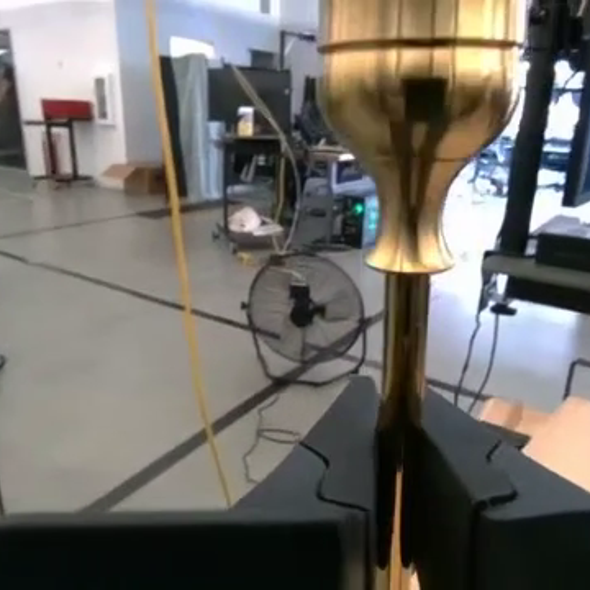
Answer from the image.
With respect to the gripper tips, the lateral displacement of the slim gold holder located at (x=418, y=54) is 2 mm to the right.
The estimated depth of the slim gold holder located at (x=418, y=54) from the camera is 68 mm.
